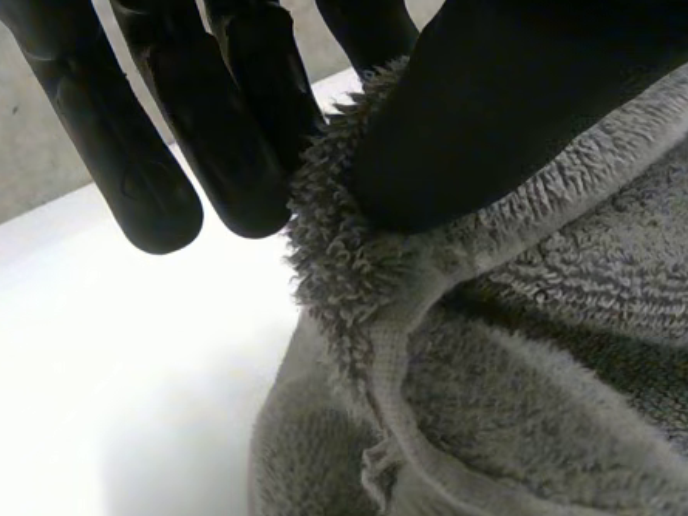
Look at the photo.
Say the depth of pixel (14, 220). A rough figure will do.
61 cm
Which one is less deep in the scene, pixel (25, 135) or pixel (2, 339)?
Pixel (2, 339)
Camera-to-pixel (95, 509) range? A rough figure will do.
22 cm
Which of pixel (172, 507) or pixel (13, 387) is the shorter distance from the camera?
Pixel (172, 507)
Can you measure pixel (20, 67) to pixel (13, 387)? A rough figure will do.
40 cm
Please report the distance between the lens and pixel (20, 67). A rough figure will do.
59 cm
